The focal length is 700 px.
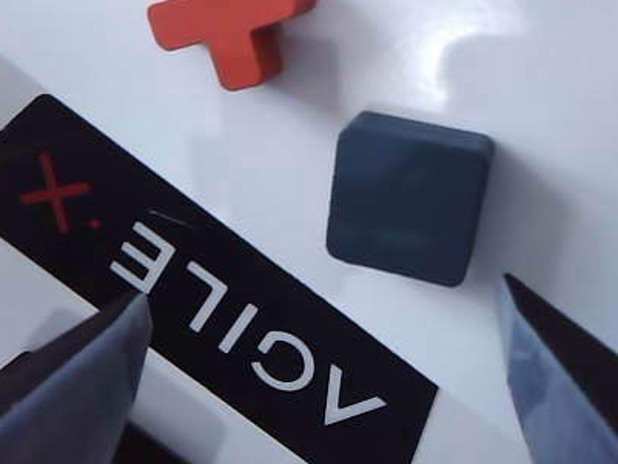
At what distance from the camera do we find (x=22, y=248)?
25.7cm

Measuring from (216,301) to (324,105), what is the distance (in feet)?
0.334

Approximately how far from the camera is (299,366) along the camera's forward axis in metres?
0.236

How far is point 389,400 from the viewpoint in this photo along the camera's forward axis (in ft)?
0.753

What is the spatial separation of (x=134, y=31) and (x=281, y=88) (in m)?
0.037

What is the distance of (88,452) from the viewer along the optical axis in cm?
10.7

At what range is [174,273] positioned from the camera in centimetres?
23.9

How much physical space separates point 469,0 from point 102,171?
0.141m

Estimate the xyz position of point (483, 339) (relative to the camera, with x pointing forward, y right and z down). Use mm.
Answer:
(169, 42, 26)

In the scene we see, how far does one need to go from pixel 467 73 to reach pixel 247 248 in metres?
0.105

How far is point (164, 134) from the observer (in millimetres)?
173

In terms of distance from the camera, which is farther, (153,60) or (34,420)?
(153,60)

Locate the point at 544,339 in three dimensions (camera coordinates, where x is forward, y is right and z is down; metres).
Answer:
(0.107, 0.036, 0.017)

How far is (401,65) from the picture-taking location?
0.479 ft

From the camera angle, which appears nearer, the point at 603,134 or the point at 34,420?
the point at 34,420

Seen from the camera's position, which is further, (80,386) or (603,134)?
(603,134)

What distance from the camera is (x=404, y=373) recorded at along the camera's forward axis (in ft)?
0.732

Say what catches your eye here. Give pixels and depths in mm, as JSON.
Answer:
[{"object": "black labelled strip", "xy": [191, 305], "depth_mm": 242}]
